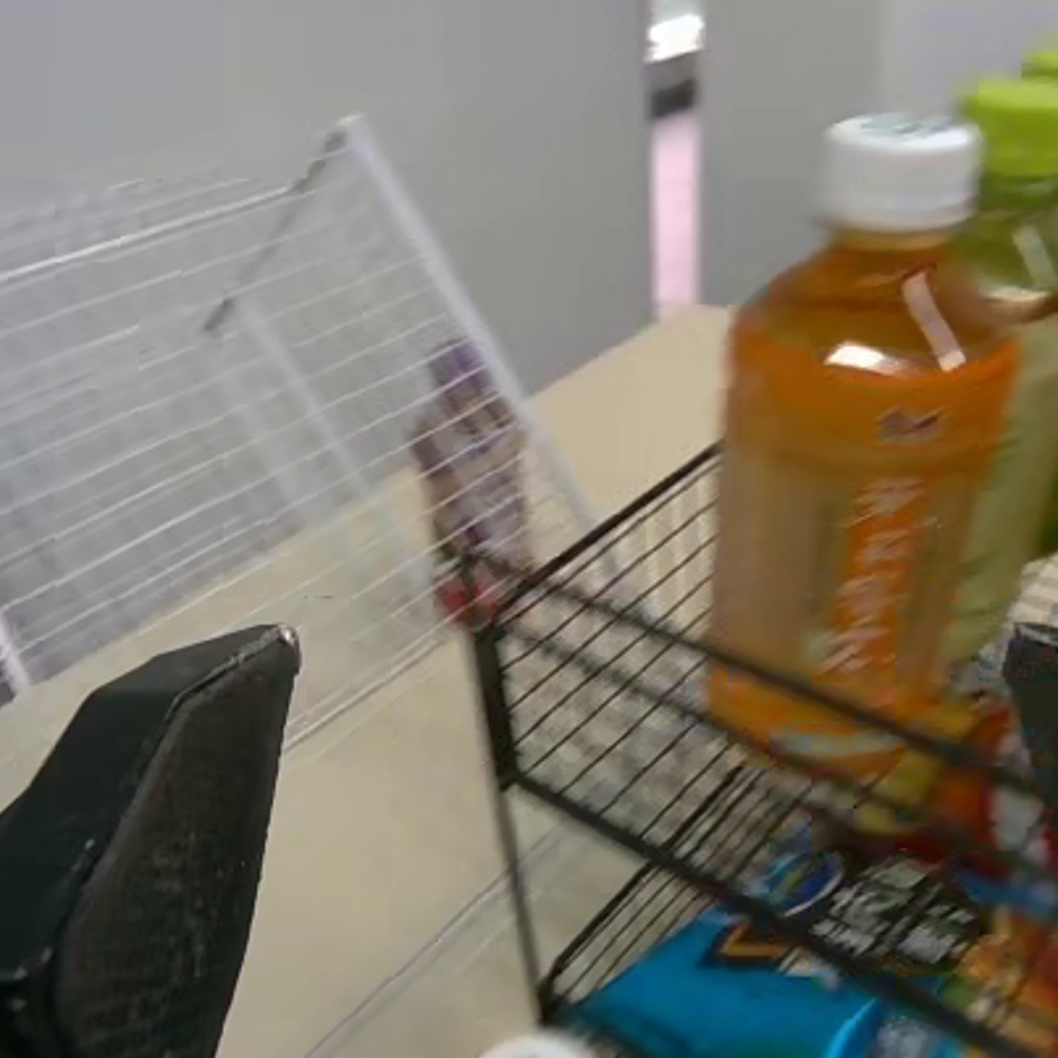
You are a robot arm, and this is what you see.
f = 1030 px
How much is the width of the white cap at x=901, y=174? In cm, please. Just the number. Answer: 2.9
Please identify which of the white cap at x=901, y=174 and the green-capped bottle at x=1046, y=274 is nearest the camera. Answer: white cap
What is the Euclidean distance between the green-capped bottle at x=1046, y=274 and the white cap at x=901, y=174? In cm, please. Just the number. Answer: 6.8
